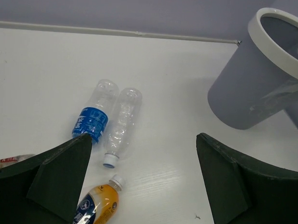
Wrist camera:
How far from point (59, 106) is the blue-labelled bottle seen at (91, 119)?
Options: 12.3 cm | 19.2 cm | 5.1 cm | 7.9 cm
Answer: 12.3 cm
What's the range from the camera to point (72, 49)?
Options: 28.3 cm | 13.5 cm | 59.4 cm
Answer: 59.4 cm
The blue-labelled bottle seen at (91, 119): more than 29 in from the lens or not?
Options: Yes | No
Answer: No
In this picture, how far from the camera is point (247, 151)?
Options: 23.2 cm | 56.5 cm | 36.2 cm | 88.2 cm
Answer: 56.5 cm
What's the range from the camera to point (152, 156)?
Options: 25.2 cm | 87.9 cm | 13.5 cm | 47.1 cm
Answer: 47.1 cm
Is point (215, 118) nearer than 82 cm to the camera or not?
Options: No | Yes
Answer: Yes
